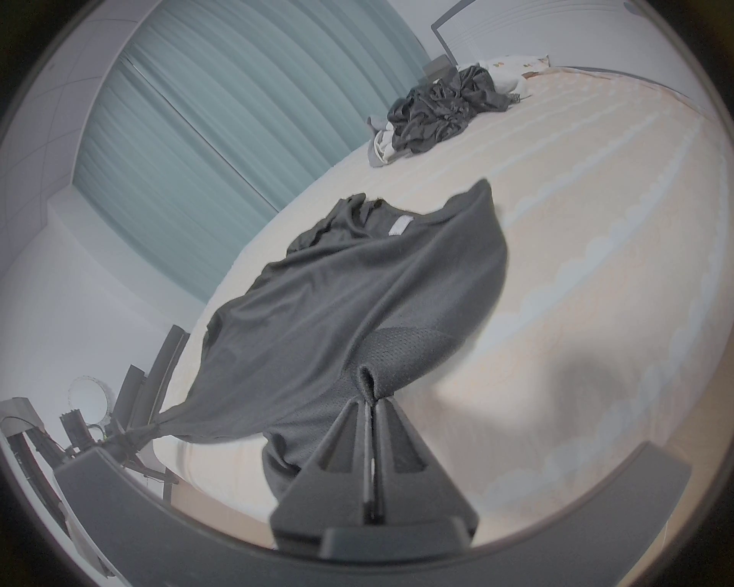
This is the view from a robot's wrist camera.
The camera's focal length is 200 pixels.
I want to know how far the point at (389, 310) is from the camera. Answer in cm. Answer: ~14.4 centimetres.
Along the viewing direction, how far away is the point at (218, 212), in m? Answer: ~1.433 metres.
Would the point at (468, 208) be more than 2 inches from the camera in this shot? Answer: Yes.
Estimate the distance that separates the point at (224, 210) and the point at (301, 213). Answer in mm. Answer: ~1359 millimetres.
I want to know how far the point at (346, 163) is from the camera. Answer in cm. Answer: ~84.0 centimetres.
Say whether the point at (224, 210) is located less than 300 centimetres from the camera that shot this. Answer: Yes.
